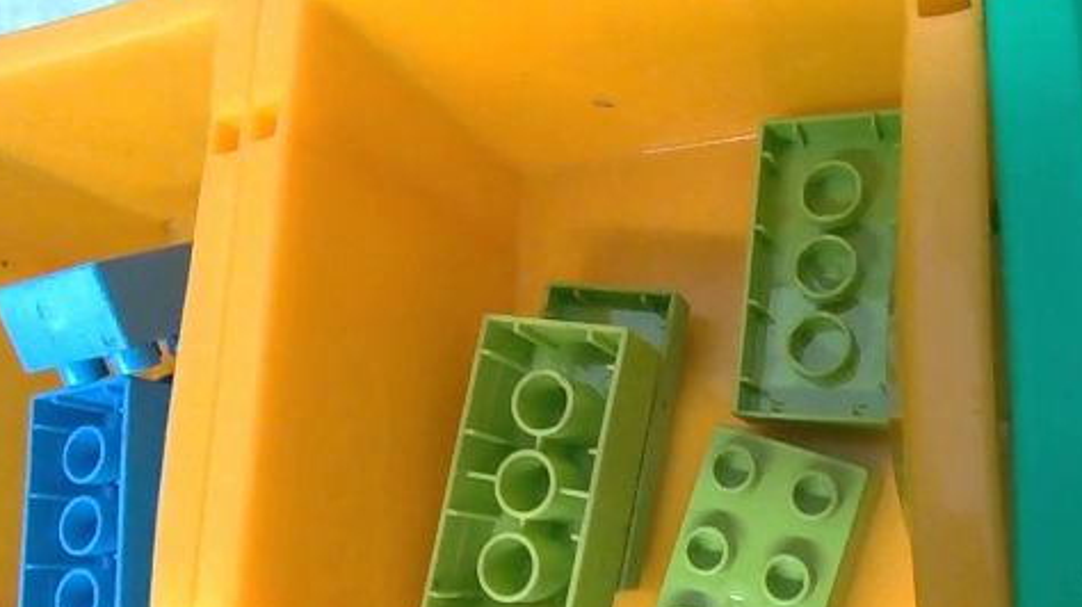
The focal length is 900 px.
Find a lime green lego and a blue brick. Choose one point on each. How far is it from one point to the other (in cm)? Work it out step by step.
Lime green lego: pixel (756, 578), depth ≈ 16.8 cm
Blue brick: pixel (97, 320), depth ≈ 19.2 cm
Gap across the image ≈ 14.9 cm
Depth gap = 19.2 - 16.8 = 2.4 cm
Total distance = √(gap across the image² + depth gap²) = √(14.9² + 2.4²) = 15.1 cm
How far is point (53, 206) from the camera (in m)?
0.24
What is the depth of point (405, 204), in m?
0.18
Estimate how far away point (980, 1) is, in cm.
11.5
